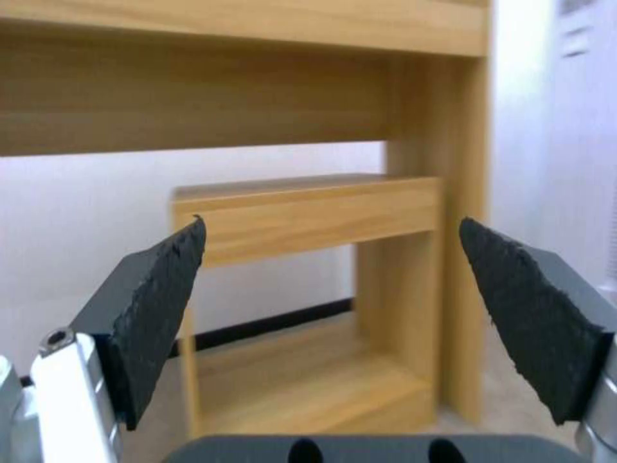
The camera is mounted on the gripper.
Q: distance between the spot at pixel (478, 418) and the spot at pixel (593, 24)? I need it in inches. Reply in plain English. About 44.6 in.
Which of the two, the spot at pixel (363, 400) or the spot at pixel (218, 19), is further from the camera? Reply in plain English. The spot at pixel (363, 400) is further.
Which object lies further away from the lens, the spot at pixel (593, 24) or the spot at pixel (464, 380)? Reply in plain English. My answer is the spot at pixel (593, 24).
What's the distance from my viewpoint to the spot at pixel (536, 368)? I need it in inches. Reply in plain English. Looks like 3.4 in.
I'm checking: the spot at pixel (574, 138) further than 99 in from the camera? No.
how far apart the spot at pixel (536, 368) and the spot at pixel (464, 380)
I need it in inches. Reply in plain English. My estimate is 30.6 in.
